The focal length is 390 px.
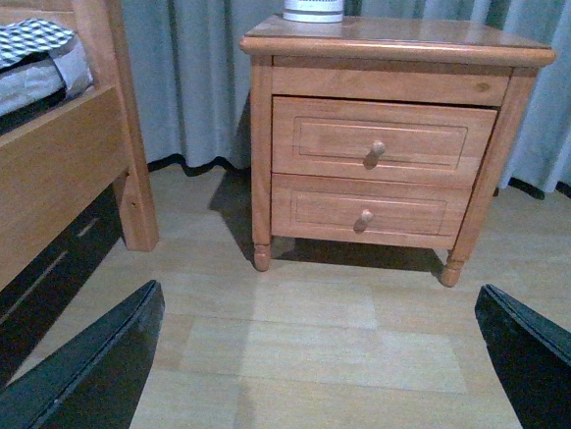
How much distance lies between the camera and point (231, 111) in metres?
1.12

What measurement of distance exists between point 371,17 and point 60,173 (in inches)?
28.99

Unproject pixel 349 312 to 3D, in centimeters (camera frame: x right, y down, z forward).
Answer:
(12.6, 19.3, 76.9)

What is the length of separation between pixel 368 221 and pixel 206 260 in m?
0.38

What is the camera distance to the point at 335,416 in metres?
0.58

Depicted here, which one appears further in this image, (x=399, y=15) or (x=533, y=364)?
(x=399, y=15)

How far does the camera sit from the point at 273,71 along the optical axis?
616 millimetres

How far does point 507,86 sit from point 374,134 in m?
0.21

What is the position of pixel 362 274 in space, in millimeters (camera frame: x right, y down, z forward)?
(170, 132, 867)

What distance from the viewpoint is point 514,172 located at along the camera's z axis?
1201 mm

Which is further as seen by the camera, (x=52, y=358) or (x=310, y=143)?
(x=310, y=143)

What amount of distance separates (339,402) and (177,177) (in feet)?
2.88

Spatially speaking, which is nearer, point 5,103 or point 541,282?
point 5,103

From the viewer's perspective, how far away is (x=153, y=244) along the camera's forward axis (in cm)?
90.3

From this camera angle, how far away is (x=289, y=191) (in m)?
0.74

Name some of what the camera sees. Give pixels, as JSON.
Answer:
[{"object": "nightstand", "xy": [391, 39]}]

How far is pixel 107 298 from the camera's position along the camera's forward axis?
0.77m

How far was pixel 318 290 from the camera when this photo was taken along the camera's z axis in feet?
2.69
